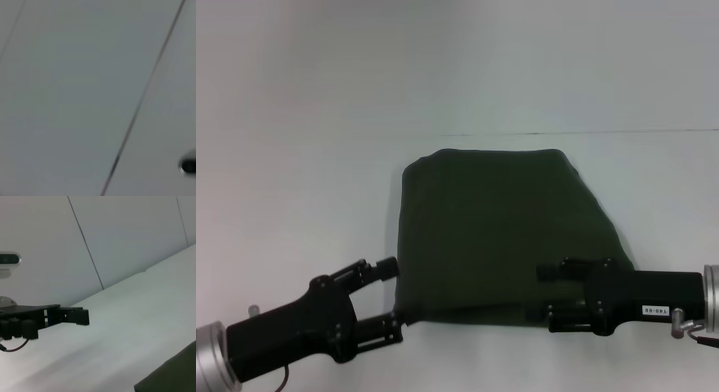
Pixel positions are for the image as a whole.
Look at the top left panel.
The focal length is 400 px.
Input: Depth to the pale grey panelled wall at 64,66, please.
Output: 967 millimeters.
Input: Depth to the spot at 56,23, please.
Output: 997 millimeters.
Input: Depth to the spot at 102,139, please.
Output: 902 millimeters.
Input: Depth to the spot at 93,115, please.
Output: 920 millimeters.
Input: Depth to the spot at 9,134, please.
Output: 974 millimeters.
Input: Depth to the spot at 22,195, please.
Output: 931 millimeters.
